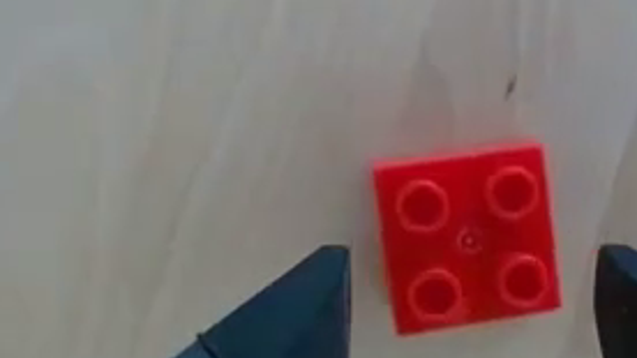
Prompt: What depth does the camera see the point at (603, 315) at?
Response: roughly 9cm

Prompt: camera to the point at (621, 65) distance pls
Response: roughly 15cm

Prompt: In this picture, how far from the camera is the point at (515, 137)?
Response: roughly 16cm

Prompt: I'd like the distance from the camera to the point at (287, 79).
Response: roughly 15cm

